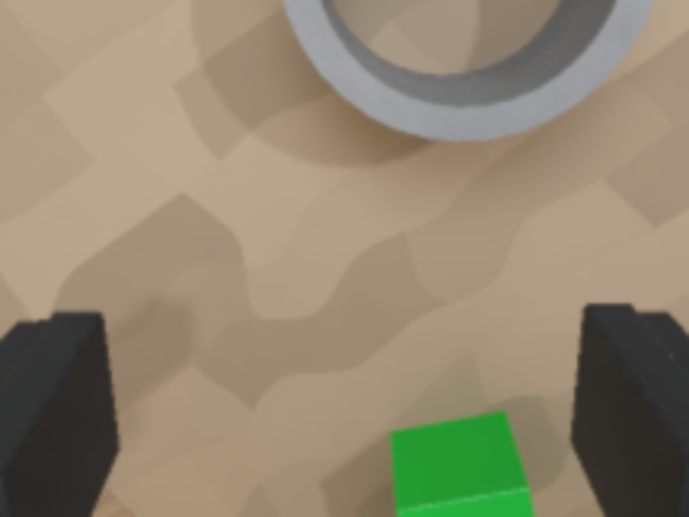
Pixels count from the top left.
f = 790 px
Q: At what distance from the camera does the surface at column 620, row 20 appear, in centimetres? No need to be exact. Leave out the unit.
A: 19
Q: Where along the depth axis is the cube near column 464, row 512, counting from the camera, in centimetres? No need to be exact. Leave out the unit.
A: 26
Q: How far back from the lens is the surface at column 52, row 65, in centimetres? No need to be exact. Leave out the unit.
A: 24
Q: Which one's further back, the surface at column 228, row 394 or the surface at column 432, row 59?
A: surface at column 228, row 394
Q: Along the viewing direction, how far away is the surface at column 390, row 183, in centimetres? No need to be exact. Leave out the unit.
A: 26
